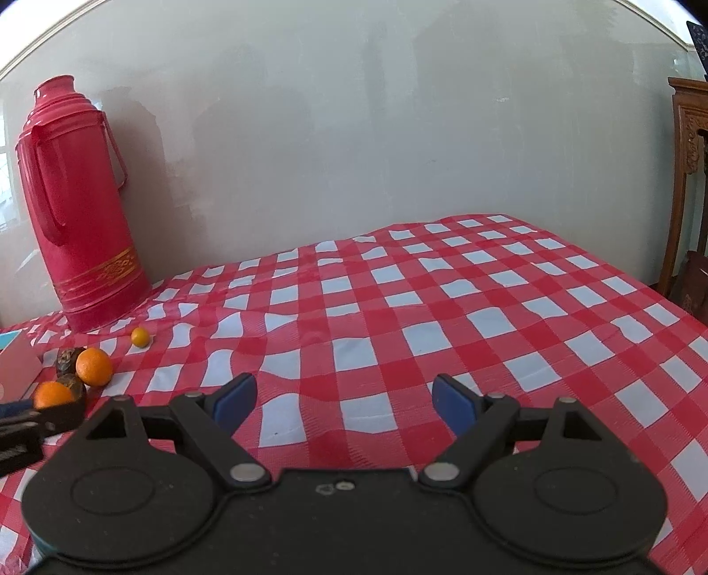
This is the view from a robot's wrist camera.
The image puts the spot at (398, 372) at a depth of 216 millimeters.
Relative to the camera, the spot at (427, 483) sits at a depth of 53 millimeters.
In terms of distance to the camera, between the spot at (78, 226) and the spot at (300, 59) the larger belongs to the spot at (300, 59).
Looking through the camera, the spot at (310, 106) is about 414 millimeters away.
How much farther the spot at (144, 68) is than the spot at (292, 358) from the camera: 96 millimeters.
The Euclidean distance from the spot at (78, 226) to the spot at (427, 483) measures 446 millimeters.
